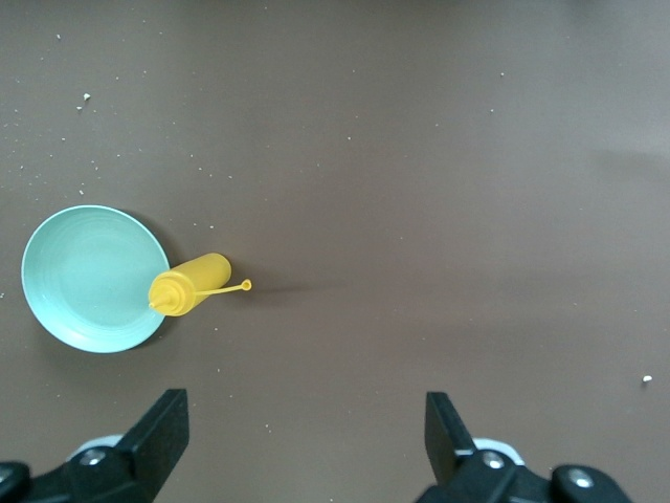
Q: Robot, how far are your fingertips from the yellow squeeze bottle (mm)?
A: ~287 mm
